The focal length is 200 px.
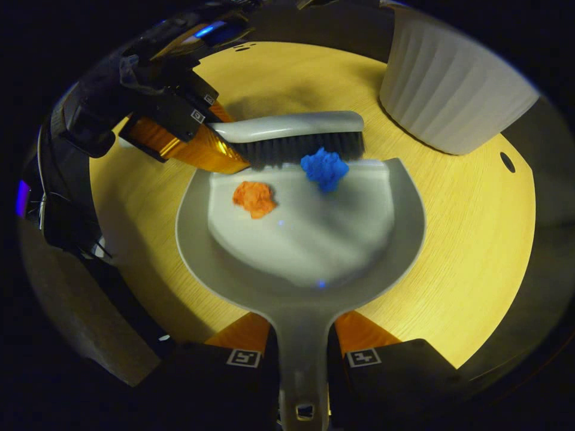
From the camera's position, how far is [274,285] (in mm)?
159

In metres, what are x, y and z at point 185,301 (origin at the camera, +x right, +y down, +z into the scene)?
(-0.125, 0.116, 0.186)

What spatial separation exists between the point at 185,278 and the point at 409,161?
32.8cm

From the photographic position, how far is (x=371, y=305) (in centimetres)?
16.3

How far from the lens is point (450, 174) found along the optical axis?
193 millimetres

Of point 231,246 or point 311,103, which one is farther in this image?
point 311,103

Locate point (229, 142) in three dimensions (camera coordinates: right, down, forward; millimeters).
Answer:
(-56, -79, 164)

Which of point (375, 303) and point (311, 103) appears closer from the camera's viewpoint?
point (375, 303)

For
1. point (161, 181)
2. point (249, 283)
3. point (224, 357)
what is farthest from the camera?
point (161, 181)

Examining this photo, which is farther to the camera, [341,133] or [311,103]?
[311,103]

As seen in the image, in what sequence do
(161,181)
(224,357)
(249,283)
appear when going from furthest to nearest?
(161,181) → (249,283) → (224,357)

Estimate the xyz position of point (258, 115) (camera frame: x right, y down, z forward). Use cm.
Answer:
(-4.7, -17.3, 25.5)

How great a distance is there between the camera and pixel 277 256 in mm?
174

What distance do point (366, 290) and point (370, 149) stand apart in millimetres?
192

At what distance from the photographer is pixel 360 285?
0.136 m

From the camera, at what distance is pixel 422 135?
0.190 metres

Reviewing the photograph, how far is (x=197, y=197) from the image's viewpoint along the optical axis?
0.182 m

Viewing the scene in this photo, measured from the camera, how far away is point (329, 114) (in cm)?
15.1

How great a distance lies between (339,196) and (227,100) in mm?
290

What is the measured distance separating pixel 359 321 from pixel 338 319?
0.014 m

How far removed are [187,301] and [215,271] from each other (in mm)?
93

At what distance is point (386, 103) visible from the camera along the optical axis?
0.207m

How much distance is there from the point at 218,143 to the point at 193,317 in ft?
0.717
